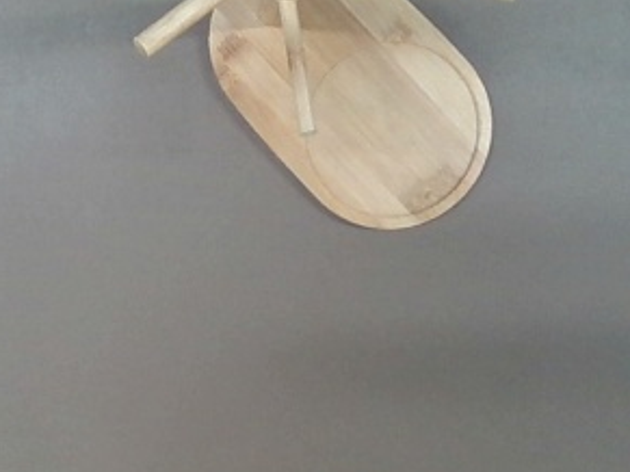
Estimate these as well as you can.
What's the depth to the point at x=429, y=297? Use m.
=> It's 0.621 metres away.
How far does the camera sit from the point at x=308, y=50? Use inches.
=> Depth: 22.9 inches.
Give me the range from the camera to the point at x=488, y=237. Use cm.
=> About 62.1 centimetres.
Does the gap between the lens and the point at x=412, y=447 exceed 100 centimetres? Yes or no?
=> No
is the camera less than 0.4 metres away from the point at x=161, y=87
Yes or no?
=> No
